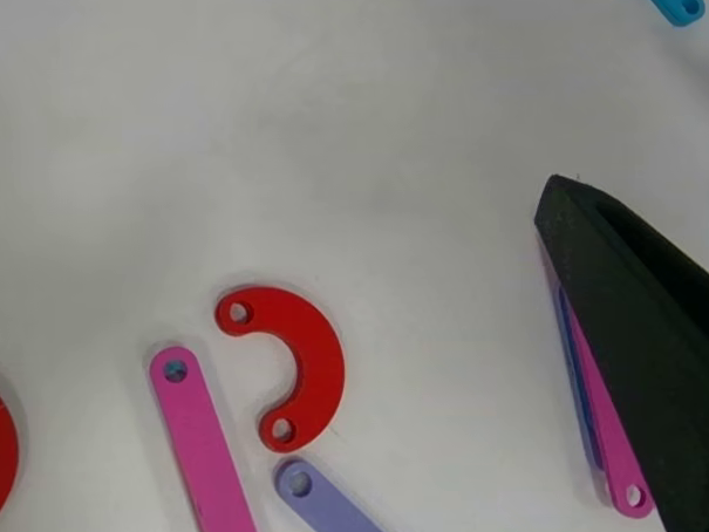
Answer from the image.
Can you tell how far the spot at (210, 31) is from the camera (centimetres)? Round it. roughly 33 cm
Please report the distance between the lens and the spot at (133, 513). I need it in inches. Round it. roughly 11 in
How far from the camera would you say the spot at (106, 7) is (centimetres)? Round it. roughly 31 cm
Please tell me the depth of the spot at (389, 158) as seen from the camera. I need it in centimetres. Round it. roughly 35 cm
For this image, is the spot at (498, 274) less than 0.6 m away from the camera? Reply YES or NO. YES
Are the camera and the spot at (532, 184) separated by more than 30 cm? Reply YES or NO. YES
